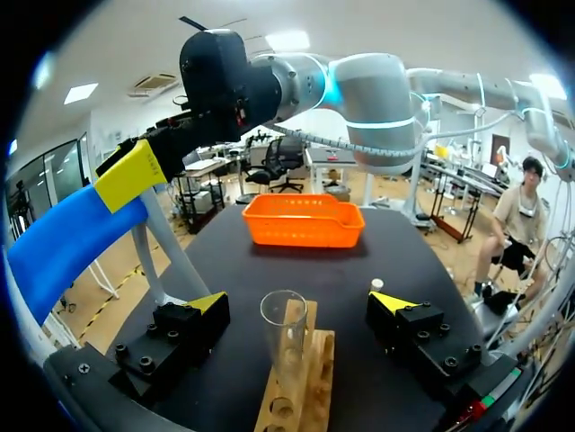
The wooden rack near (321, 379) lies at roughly 7 inches from the camera.
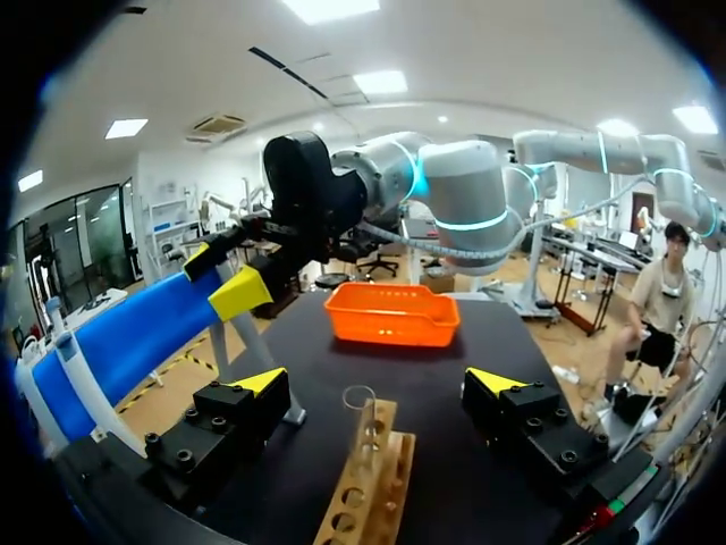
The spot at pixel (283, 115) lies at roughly 123 inches from the camera.
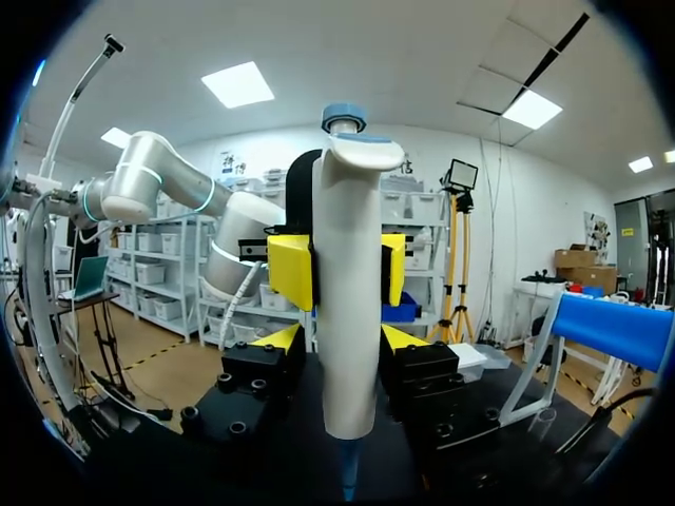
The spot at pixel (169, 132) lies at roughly 83 inches from the camera.
